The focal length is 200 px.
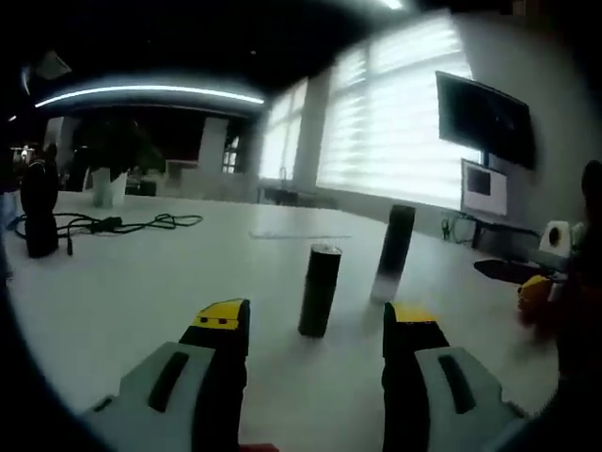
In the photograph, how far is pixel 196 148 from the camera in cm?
413.2

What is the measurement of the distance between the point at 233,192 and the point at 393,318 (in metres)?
1.317

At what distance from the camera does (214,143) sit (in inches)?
173.35

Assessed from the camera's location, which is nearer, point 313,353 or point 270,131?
point 313,353

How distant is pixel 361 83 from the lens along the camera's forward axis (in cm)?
170.1

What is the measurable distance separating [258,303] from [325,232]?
1.439 ft

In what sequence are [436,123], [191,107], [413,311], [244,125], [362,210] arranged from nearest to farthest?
[413,311] → [436,123] → [362,210] → [191,107] → [244,125]

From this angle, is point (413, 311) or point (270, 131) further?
point (270, 131)

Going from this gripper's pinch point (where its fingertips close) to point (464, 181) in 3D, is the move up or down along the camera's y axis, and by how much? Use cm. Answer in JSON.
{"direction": "up", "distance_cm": 21.9}

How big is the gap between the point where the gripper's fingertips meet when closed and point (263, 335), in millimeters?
68

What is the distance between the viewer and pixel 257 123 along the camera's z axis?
440.0cm

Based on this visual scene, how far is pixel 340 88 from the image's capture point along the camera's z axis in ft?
6.496

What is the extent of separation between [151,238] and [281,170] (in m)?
2.886

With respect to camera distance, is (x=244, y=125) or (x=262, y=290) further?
(x=244, y=125)

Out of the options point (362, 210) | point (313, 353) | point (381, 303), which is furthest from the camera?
point (362, 210)

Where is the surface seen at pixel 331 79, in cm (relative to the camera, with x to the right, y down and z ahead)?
(31.3, -179.9, 212.7)

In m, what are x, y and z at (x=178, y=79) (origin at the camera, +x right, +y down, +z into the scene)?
(-2.181, -2.342, 2.215)

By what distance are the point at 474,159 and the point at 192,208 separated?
1541 mm

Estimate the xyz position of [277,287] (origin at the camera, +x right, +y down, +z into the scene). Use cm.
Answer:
(-3.8, 8.8, 24.3)

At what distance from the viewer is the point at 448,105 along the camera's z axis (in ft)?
2.059

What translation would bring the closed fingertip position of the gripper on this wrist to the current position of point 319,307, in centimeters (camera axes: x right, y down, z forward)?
(1.2, 2.0, 2.4)

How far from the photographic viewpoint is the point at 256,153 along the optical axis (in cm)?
418.4

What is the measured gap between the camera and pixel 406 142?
1.318 m

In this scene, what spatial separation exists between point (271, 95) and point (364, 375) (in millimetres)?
4333

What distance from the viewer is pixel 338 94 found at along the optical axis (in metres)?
2.015

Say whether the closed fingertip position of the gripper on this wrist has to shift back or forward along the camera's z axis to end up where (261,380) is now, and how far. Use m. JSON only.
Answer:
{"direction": "back", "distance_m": 0.024}

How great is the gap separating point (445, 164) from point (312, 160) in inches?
64.25
